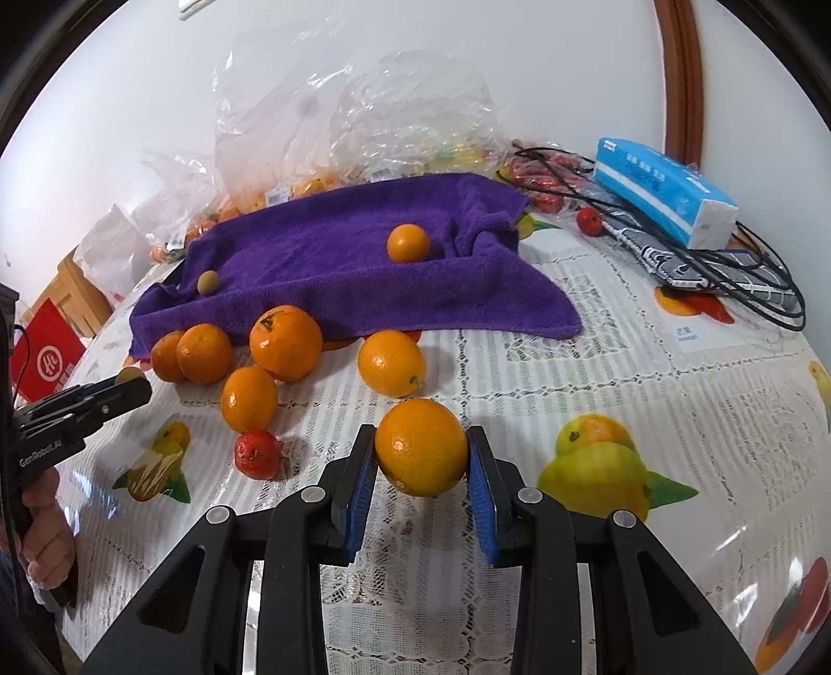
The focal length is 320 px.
Q: Judging by the image, how wide do you think the sixth orange at (421, 448) is?
A: ~3.1 cm
